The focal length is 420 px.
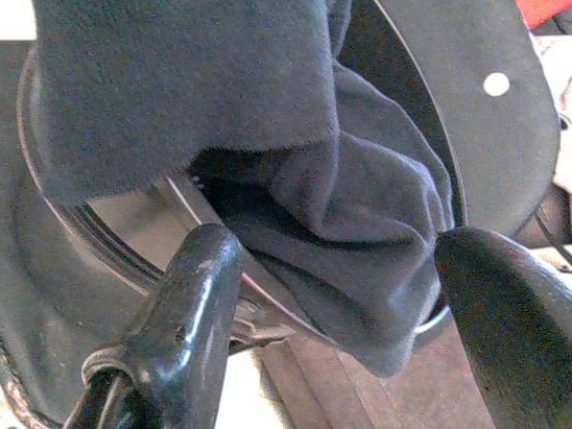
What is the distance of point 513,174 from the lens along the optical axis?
41.4 cm

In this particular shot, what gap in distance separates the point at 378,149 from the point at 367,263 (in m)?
0.06

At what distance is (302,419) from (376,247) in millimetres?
814

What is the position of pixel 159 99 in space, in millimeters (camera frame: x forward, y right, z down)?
(127, -39, -35)

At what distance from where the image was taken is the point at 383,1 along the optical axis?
40.7cm

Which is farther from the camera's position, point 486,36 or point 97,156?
point 486,36

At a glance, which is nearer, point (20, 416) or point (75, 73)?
point (75, 73)

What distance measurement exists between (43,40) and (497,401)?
144 mm

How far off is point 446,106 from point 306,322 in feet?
1.04

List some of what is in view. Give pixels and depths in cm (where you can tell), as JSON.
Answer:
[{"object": "dark fleece garment", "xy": [252, 118], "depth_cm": 14.6}, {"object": "round black bucket", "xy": [96, 243]}]

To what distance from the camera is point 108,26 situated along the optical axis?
11.5 centimetres

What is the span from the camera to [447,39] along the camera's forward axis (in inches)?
16.02

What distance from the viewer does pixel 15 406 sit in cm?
33.9

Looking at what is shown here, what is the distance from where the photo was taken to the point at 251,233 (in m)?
0.18

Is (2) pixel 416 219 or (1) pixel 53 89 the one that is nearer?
(1) pixel 53 89

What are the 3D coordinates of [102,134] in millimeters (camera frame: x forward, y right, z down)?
(125, -55, -24)

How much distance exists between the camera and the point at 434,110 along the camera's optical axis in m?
0.37

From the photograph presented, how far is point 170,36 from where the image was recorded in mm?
124
